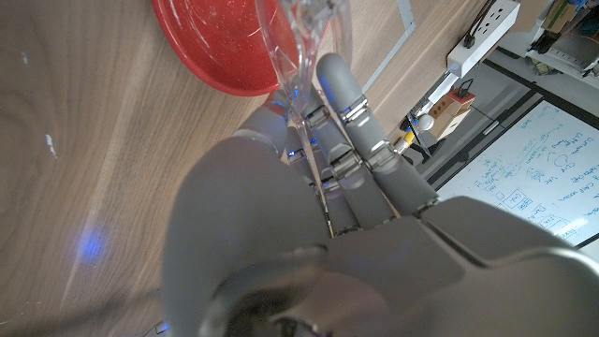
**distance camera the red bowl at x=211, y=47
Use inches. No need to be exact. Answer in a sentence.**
The distance between the lens and the red bowl at x=211, y=47 is 8 inches.

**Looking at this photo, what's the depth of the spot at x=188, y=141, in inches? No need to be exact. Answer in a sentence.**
The spot at x=188, y=141 has a depth from the camera of 12 inches.

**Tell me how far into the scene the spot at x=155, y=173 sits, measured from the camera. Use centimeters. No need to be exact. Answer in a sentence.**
The spot at x=155, y=173 is at a depth of 30 centimeters.

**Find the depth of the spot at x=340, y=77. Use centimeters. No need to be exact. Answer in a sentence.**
The distance from the camera to the spot at x=340, y=77 is 10 centimeters.

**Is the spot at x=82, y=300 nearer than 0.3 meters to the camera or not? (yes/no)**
no

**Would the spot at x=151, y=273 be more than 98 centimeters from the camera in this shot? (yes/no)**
no

